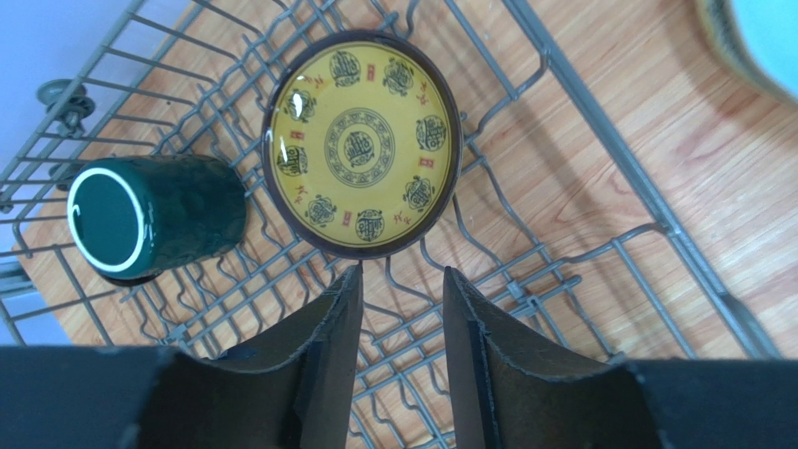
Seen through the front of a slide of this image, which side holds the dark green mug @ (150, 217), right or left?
left
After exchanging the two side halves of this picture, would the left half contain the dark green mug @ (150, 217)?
no
